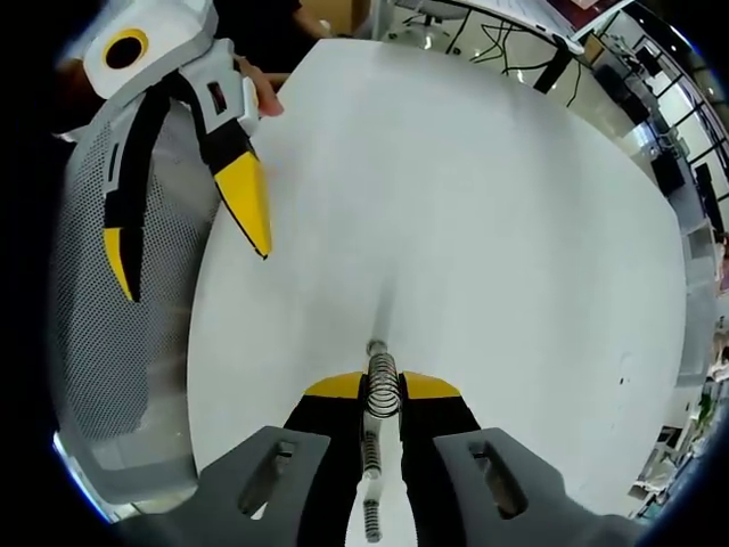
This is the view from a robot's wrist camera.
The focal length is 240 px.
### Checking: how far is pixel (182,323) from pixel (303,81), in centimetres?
Close to 33.8 centimetres.

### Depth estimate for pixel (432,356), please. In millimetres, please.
About 192 millimetres from the camera.

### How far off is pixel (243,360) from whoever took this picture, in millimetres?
Roughly 182 millimetres.

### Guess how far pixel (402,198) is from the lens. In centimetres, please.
It's roughly 21.7 centimetres from the lens.

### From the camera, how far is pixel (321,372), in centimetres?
It's 18.5 centimetres away.

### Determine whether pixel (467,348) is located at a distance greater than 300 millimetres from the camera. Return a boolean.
False

